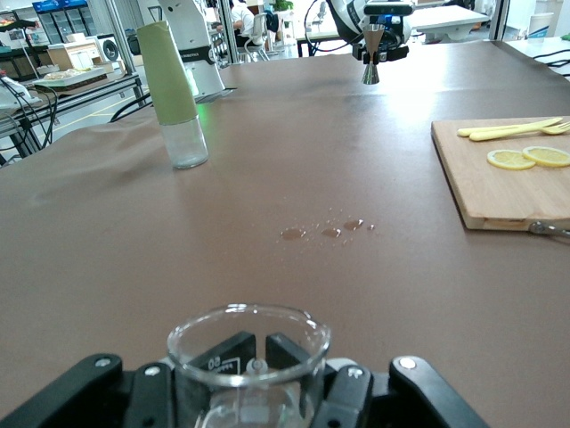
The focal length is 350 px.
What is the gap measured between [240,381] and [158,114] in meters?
0.569

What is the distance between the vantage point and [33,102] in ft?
4.647

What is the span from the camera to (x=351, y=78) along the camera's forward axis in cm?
113.0

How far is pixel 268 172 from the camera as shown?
22.52 inches

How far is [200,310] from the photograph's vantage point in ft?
1.063

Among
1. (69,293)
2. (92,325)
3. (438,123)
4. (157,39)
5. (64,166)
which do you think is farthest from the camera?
(64,166)

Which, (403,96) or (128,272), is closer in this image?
(128,272)

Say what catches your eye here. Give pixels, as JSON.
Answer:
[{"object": "beaker", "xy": [250, 342]}]

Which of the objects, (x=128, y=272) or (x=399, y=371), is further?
(x=128, y=272)

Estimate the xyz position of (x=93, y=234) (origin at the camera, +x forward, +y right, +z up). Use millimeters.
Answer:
(467, -265, -26)

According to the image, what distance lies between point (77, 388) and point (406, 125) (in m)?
0.703

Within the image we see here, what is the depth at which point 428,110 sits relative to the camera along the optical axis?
2.470ft

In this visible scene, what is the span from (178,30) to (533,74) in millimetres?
990

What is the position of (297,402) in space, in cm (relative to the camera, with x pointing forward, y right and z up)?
(9.5, 0.3, -5.2)

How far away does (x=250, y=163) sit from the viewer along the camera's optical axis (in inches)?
24.17

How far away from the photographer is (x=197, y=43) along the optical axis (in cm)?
103.4

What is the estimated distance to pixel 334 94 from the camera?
95.8cm

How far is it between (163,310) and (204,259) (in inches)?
3.08
